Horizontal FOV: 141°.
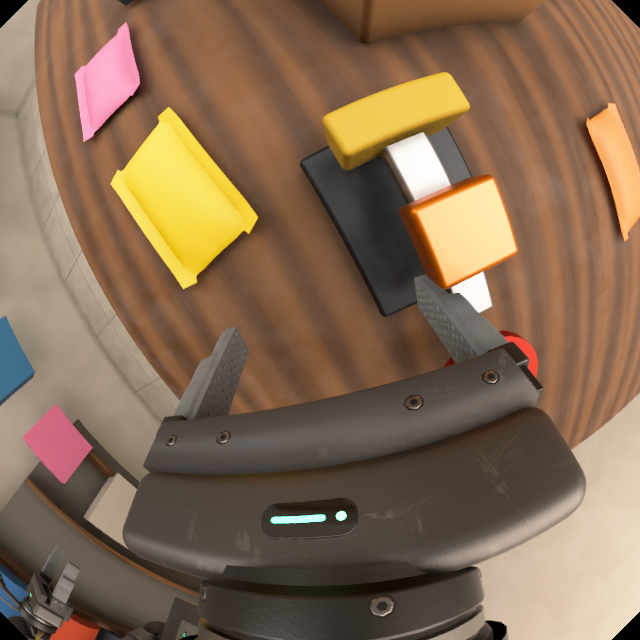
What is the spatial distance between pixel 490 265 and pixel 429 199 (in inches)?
1.40

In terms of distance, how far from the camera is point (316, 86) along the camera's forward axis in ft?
0.440

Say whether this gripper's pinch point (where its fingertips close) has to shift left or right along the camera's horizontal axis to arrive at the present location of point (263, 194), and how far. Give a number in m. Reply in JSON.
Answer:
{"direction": "left", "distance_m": 0.045}

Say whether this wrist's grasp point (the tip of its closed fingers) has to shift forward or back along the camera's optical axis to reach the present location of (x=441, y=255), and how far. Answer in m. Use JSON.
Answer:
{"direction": "back", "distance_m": 0.066}

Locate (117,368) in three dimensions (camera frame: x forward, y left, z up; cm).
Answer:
(133.2, 132.8, -31.8)

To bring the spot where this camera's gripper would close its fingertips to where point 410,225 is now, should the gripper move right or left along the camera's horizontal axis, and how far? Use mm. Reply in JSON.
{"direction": "right", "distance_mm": 31}

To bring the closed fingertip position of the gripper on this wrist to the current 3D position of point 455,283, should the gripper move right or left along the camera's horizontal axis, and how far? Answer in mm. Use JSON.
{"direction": "right", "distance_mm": 48}

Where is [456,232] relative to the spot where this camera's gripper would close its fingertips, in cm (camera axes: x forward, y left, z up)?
(-7.0, -4.6, 3.0)

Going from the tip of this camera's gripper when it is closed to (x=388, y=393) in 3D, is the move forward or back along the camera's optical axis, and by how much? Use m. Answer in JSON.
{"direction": "back", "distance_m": 0.091}

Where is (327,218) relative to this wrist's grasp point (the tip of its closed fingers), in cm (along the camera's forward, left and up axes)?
(2.3, -0.2, 7.0)

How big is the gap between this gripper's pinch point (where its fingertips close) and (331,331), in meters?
0.059

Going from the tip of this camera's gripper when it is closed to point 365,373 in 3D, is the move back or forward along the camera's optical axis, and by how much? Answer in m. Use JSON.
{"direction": "forward", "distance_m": 0.072}

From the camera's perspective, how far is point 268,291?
20.2 cm

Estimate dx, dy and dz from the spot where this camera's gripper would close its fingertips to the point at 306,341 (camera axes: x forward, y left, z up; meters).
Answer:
(0.064, 0.015, -0.020)

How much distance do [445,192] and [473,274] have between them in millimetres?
33

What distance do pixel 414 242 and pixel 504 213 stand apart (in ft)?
0.132

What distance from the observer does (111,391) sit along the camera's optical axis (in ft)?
4.022

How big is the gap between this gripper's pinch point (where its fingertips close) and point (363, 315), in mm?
59

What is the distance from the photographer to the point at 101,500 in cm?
65.1

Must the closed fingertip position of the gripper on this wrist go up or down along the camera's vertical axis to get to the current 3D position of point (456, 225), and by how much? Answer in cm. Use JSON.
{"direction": "up", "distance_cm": 3.2}
